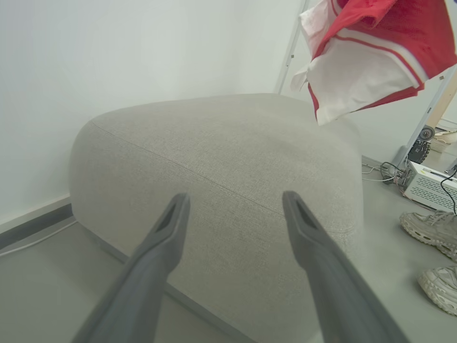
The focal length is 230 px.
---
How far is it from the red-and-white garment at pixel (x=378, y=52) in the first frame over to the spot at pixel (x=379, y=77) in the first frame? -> 28 mm
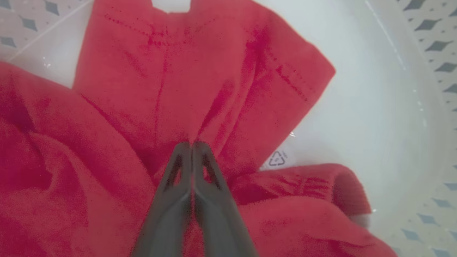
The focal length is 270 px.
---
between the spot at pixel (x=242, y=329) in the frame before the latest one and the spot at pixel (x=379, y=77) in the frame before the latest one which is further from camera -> the spot at pixel (x=242, y=329) in the frame before the latest one
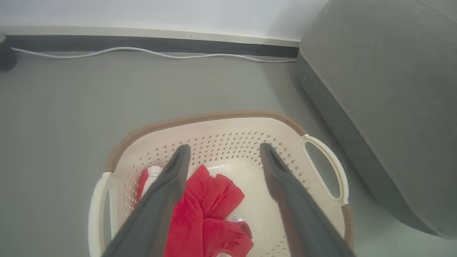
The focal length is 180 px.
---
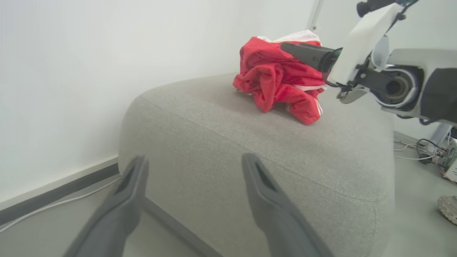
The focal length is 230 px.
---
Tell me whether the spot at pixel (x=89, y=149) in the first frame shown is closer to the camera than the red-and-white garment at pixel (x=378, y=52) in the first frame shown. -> no
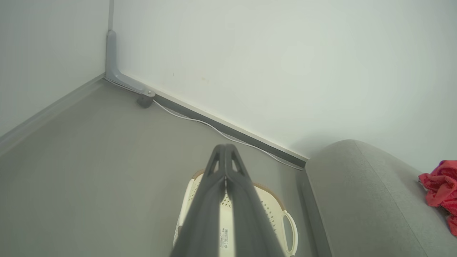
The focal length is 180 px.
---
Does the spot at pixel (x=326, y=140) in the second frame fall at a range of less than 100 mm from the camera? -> no
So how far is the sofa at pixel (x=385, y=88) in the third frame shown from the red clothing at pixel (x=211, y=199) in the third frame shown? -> 397 mm
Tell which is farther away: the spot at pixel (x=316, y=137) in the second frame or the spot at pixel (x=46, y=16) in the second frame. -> the spot at pixel (x=316, y=137) in the second frame
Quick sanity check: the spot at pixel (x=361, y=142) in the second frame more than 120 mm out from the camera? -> yes
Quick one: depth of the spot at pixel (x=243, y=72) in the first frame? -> 1235 mm
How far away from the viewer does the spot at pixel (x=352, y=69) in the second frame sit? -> 164 mm
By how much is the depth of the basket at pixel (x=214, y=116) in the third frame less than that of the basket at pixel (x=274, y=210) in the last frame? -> 253 mm
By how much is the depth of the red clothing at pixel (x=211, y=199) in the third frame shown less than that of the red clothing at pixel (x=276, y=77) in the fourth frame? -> 147 mm
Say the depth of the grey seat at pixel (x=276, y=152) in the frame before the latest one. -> 386 mm
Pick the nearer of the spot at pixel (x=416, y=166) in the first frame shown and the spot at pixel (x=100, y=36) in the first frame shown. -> the spot at pixel (x=100, y=36) in the first frame shown
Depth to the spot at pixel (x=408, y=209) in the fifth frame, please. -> 425 mm
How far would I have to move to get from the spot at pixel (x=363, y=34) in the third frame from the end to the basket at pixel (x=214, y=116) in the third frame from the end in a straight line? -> 370 mm
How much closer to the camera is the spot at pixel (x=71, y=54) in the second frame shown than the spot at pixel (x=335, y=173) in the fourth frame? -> 222 mm
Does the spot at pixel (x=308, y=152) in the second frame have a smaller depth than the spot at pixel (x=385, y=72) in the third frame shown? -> yes
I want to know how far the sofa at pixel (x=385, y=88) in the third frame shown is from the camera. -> 328 mm
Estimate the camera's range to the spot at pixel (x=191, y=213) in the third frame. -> 271 mm
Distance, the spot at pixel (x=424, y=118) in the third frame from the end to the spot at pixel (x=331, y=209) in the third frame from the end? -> 231 mm
